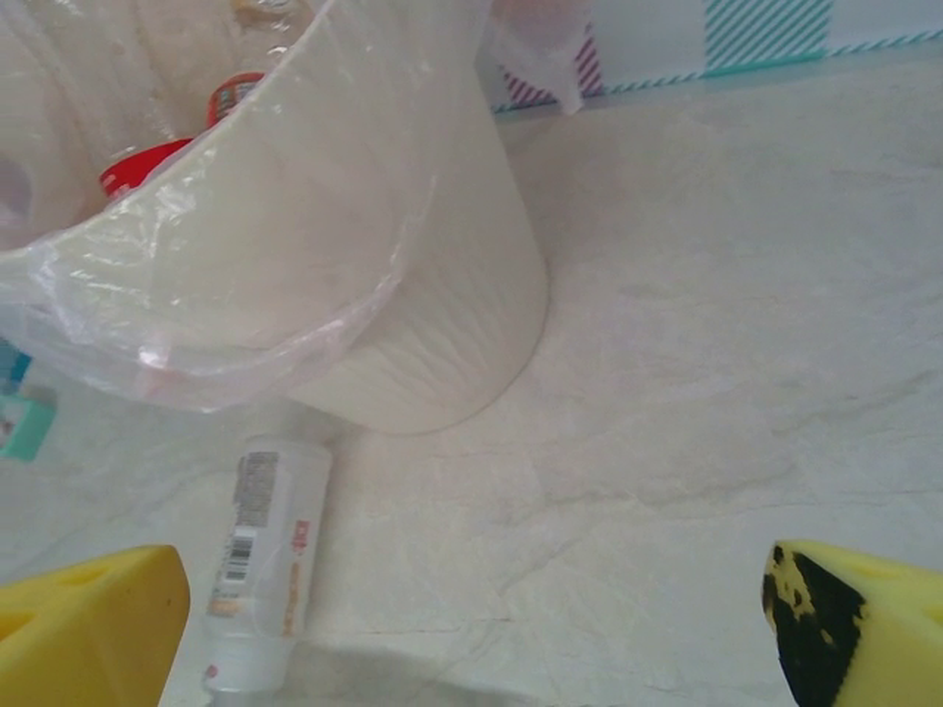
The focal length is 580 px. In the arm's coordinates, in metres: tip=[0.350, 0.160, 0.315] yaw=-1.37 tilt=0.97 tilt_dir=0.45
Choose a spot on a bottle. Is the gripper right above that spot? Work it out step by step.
Bottle: at (263, 581)
Going straight down, the gripper lands at: (643, 625)
Error right in the picture: about -0.237 m
Error up in the picture: about 0.029 m
Picture right, in the arm's axes = (cos(yaw), sin(yaw)) = (cos(-1.37), sin(-1.37)) = (0.199, -0.980)
Picture up, in the arm's axes = (-sin(yaw), cos(yaw)) = (0.980, 0.199)
Move = error right * picture right + error up * picture up = -0.237 * (0.199, -0.980) + 0.029 * (0.980, 0.199) = (-0.019, 0.238) m
Target = tip + move = (0.350, 0.160) + (-0.019, 0.238) = (0.331, 0.398) m
Length of the move = sqrt((-0.019)^2 + 0.238^2) = 0.239 m
Lined up (within 0.02 m)? 0.239 >= 0.02, so no
